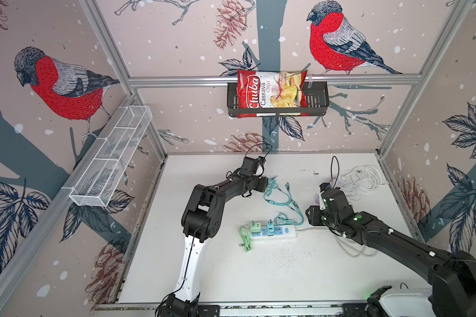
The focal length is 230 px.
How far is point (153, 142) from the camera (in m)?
1.201
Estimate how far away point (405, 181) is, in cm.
110.1
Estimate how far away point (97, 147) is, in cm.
75.5
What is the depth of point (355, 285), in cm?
81.9
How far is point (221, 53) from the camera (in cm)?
91.0
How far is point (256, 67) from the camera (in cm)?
96.1
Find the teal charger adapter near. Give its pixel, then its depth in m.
(270, 226), 0.881 m
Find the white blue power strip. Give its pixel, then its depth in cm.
(279, 231), 91.7 cm
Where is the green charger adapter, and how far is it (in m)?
(256, 227), 0.881 m
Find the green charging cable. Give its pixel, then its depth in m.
(246, 235), 0.906 m
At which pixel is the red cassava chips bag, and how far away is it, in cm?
(261, 94), 90.9 cm
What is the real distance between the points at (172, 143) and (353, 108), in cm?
94.9
